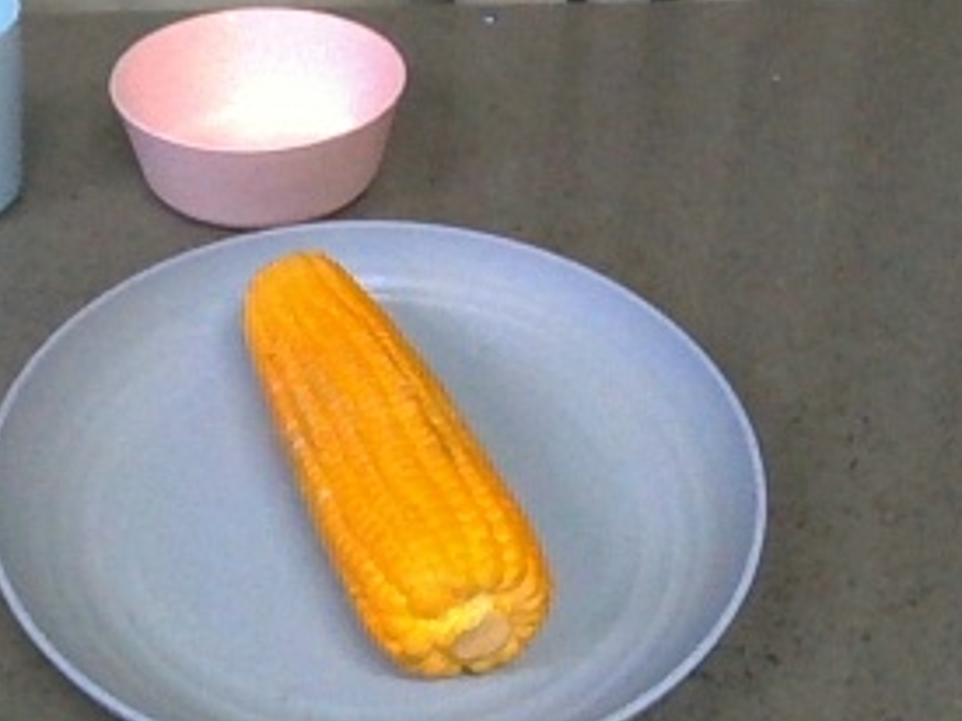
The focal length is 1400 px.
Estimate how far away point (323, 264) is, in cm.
45.5
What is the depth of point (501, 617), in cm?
34.8
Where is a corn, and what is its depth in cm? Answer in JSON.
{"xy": [393, 463], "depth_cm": 37.0}
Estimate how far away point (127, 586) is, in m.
0.388
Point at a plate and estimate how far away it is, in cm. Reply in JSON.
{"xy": [169, 589], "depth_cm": 38.8}
